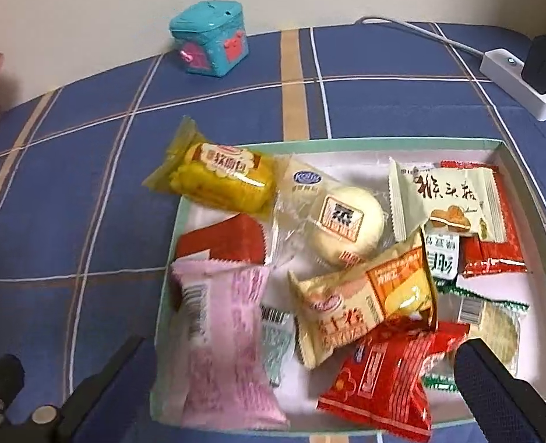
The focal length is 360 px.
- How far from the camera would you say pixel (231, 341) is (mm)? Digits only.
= 184
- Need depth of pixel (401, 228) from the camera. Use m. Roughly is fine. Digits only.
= 0.24
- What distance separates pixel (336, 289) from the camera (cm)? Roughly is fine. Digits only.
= 21
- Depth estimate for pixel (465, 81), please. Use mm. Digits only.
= 383
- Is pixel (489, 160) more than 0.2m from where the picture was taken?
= yes
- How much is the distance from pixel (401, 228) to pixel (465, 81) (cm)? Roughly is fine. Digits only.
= 28
